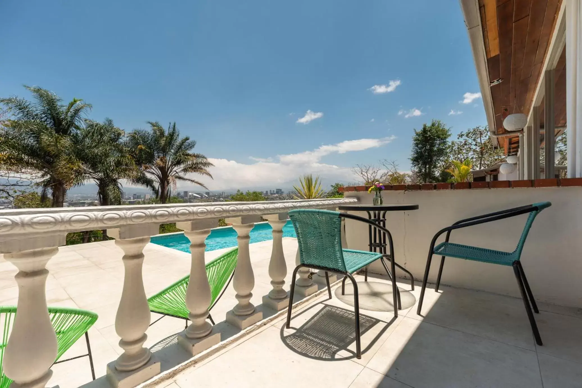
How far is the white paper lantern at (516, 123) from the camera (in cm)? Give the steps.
Edges: (502, 122), (527, 122)
Actual span: about 40.9 cm
Span in pixels = 527 - 502 = 25 px
Focal length: about 240 px
Depth = focal length * actual span / span in pixels = 240 * 40.9 / 25 = 392.6 cm
